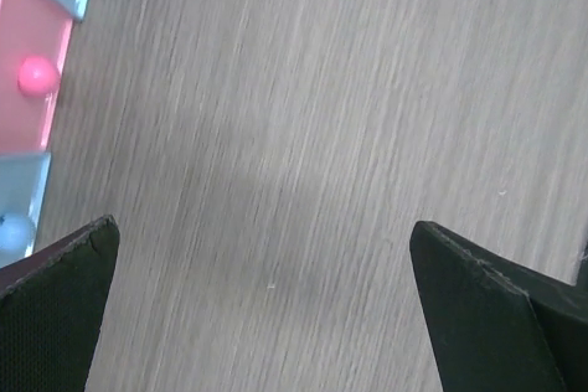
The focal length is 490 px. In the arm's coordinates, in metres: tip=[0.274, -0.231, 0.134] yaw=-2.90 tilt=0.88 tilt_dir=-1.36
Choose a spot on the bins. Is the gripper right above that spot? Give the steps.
Bins: at (7, 107)
Going straight down, the gripper lands at: (263, 202)
Gap right in the picture ≈ -0.112 m
Gap up in the picture ≈ 0.046 m
Picture right, in the arm's axes = (cos(yaw), sin(yaw)) = (cos(-2.90), sin(-2.90)) = (-0.971, -0.239)
Picture up, in the arm's axes = (-sin(yaw), cos(yaw)) = (0.239, -0.971)
Move = gap right × picture right + gap up × picture up = -0.112 × (-0.971, -0.239) + 0.046 × (0.239, -0.971) = (0.120, -0.018) m
New position = tip + move = (0.274, -0.231) + (0.120, -0.018) = (0.394, -0.249) m
Length of the move = √(0.120² + (-0.018)²) = 0.121 m
Lined up (within 0.02 m)? 0.121 ≥ 0.02, so no
